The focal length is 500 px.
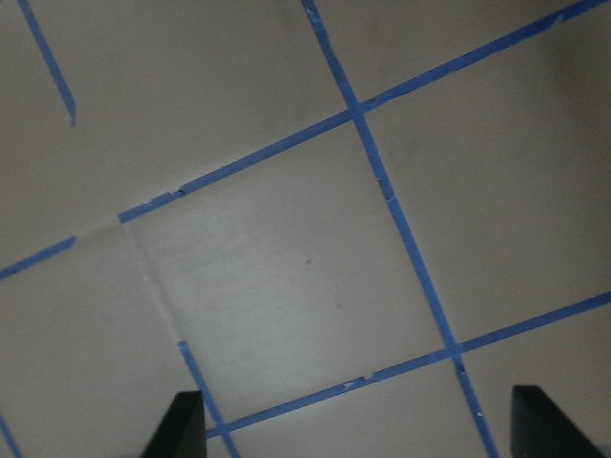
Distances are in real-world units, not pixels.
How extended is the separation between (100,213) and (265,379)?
233mm

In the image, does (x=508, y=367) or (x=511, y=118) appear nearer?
(x=511, y=118)

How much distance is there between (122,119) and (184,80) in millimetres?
73

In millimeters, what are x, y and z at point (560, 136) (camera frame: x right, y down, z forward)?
(214, -77, 412)

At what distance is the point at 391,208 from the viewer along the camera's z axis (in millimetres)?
450

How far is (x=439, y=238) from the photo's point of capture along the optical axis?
1.470 ft

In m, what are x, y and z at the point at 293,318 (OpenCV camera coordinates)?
(-0.012, 0.087, 0.489)

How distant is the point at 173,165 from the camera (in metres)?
0.478

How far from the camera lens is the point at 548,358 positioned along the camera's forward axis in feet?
1.488

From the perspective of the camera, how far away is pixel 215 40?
446 millimetres

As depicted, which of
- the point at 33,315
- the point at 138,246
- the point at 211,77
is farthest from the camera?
the point at 33,315

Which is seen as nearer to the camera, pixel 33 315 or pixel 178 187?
pixel 178 187

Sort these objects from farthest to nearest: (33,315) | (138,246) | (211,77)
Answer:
(33,315) > (138,246) > (211,77)

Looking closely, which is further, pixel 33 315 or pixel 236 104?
pixel 33 315

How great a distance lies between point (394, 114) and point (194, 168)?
0.192 m

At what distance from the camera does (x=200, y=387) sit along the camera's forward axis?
523 mm

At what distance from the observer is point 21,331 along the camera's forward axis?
0.549 metres

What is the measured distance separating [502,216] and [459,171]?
0.054 metres

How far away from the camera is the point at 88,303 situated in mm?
526

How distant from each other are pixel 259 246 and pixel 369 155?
5.33 inches

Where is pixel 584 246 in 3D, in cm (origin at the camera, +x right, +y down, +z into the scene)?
(24.2, 1.5, 42.7)

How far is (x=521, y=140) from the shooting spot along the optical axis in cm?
41.8

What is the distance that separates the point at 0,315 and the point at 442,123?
49.8 centimetres
